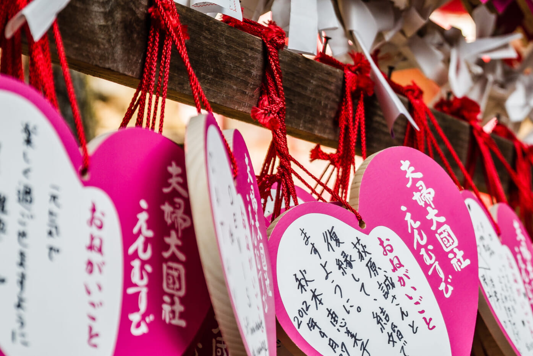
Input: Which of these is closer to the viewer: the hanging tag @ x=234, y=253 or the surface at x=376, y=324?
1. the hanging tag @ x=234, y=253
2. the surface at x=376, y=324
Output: 1.
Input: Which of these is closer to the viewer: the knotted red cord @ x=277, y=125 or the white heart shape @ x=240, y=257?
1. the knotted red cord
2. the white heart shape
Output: 2.
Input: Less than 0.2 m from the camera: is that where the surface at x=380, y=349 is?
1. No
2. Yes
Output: 1.
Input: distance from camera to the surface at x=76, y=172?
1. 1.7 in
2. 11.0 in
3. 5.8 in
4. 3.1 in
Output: 2.
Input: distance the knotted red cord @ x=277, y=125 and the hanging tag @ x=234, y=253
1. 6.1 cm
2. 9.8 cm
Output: 2.
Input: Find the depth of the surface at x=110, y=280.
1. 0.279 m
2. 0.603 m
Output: 1.
